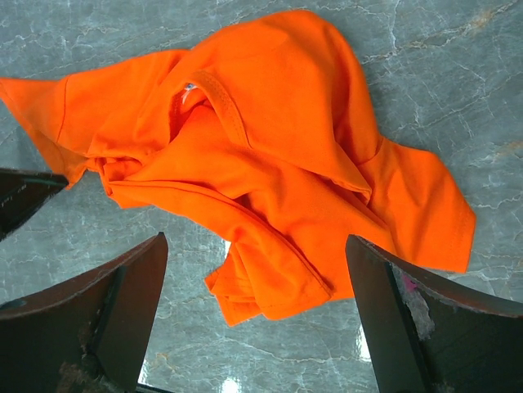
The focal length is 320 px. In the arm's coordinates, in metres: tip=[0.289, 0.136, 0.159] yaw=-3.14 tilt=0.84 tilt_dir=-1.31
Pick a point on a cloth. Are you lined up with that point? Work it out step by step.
Cloth: at (243, 133)
Where the gripper would land if lowered straight down: (291, 217)
Gap right in the image ≈ -0.031 m
Gap up in the image ≈ 0.061 m
Image right, in the arm's axes = (cos(yaw), sin(yaw)) = (cos(-3.14), sin(-3.14)) = (-1.000, -0.002)
Image up, in the arm's axes = (-sin(yaw), cos(yaw)) = (0.002, -1.000)
Move = gap right · image right + gap up · image up = -0.031 · (-1.000, -0.002) + 0.061 · (0.002, -1.000) = (0.031, -0.061) m
Goal = tip + move = (0.289, 0.136) + (0.031, -0.061) = (0.320, 0.075) m
Distance to move = √(0.031² + (-0.061)²) = 0.068 m
Lined up (within 0.02 m)? 0.068 ≥ 0.02, so no
